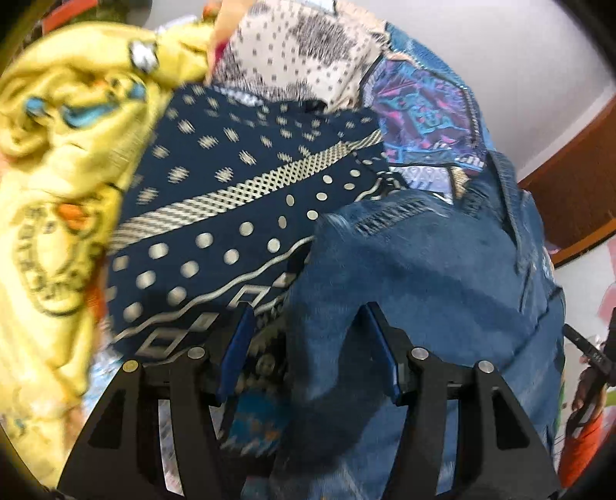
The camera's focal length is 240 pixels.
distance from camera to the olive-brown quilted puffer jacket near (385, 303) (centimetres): olive-brown quilted puffer jacket not visible
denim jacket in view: yes
